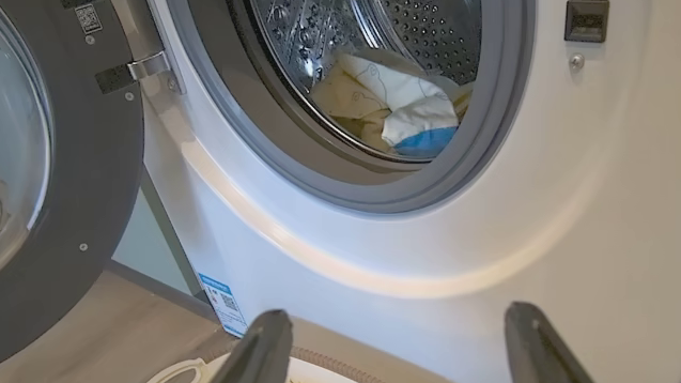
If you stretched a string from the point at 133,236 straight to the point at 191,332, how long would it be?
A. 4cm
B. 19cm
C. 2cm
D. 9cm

B. 19cm

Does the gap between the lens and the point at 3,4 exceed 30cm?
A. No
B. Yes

B. Yes

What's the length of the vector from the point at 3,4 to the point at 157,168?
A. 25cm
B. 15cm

A. 25cm

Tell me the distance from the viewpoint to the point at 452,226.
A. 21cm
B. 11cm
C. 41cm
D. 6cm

C. 41cm

